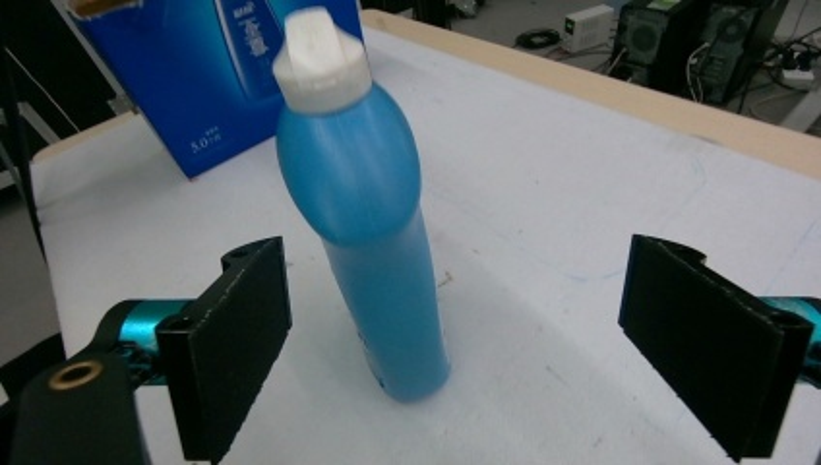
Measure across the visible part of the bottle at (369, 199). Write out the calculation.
Physical size ≈ 4.1 cm
Edge pixels: (311, 226), (418, 177)
Apparent size = √((418 - 311)² + (226 - 177)²) = 118 px
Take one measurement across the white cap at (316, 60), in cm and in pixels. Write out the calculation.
Physical size ≈ 3.0 cm
Edge pixels: (278, 78), (359, 41)
Apparent size = √((359 - 278)² + (78 - 41)²) = 89 px
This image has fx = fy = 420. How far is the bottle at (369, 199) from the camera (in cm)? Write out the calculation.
Distance from the camera = focal length · physical size / apparent size = 420 · 4.1 / 118 = 14.6 cm
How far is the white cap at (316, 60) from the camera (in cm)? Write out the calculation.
Distance from the camera = focal length · physical size / apparent size = 420 · 3.0 / 89 = 14.2 cm
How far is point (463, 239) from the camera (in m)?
0.330
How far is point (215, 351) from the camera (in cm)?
6.9
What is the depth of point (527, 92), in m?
0.466
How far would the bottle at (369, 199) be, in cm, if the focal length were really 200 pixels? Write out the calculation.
Distance from the camera = focal length · physical size / apparent size = 200 · 4.1 / 118 = 6.9 cm
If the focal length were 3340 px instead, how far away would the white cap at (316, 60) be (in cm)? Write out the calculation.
Distance from the camera = focal length · physical size / apparent size = 3340 · 3.0 / 89 = 112.6 cm
